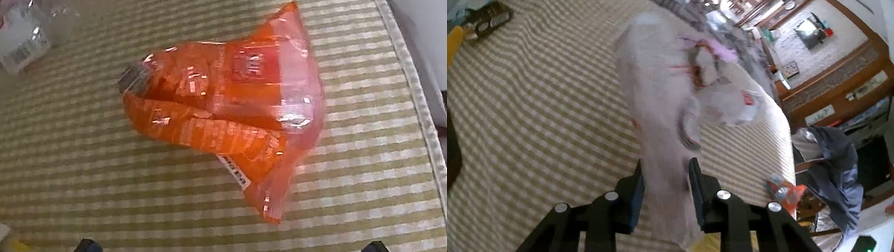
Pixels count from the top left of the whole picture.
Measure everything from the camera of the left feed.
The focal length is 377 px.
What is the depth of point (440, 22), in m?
1.132
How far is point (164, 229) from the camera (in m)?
0.210
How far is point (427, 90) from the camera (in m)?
0.203
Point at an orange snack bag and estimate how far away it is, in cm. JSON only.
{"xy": [231, 108], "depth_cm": 19.4}
